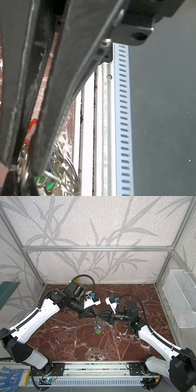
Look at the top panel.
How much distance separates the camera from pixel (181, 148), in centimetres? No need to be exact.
57 centimetres
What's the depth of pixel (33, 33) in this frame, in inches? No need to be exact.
3 inches
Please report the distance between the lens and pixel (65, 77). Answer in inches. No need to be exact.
3 inches
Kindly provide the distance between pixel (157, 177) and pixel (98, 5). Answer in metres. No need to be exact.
0.48 metres
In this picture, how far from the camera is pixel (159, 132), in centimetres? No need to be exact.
54 centimetres
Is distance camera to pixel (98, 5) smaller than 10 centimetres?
Yes
